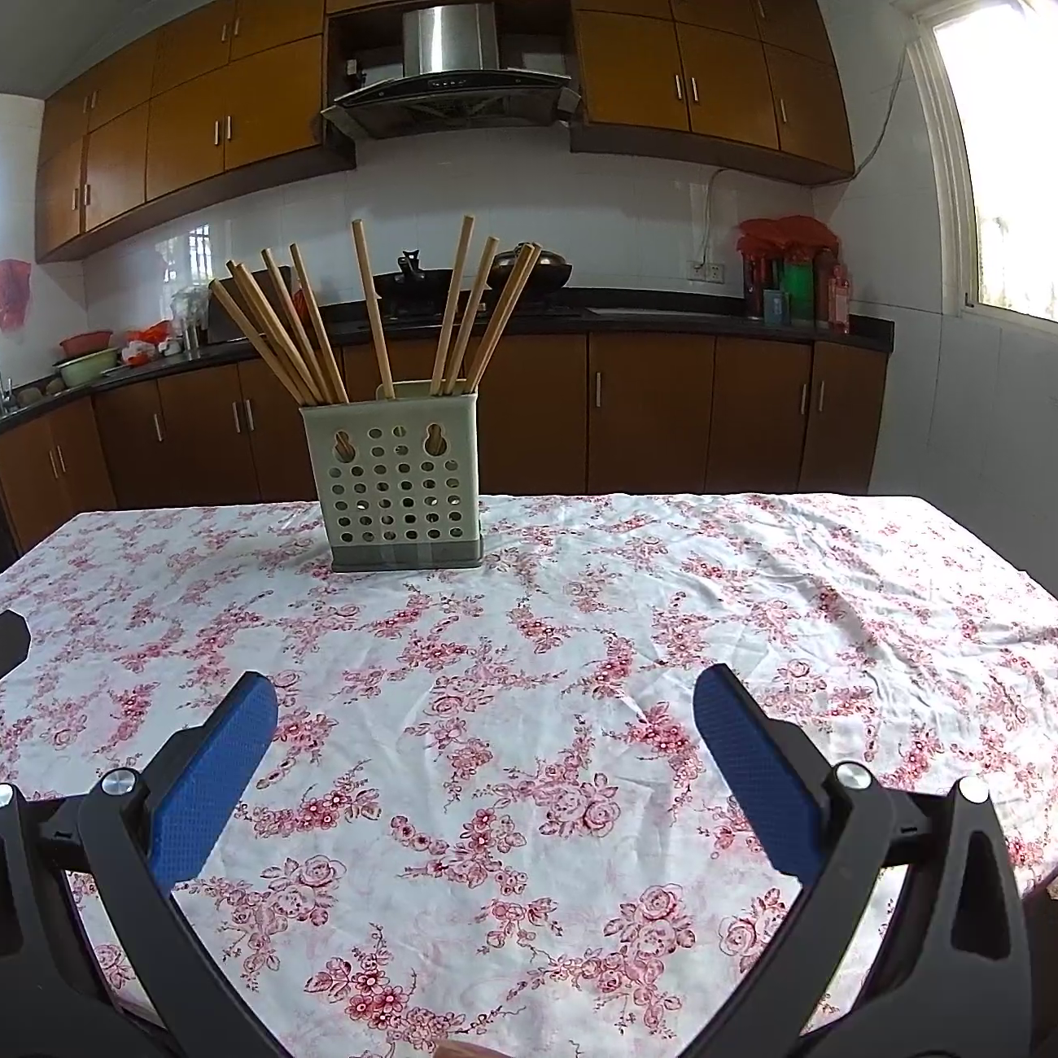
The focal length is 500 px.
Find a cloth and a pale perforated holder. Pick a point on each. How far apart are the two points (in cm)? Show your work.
Cloth: at (485, 832), depth: about 19.7 cm
Pale perforated holder: at (395, 468), depth: about 37.2 cm
Offset in the image plane: about 19.4 cm
Depth offset = 37.2 - 19.7 = 17.5 cm
Distance = sqrt(offset in the image plane^2 + depth offset^2) = sqrt(19.4^2 + 17.5^2) = 26.1 cm
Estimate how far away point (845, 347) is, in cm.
133.0
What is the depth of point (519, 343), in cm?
142.4
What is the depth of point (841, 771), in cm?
6.2
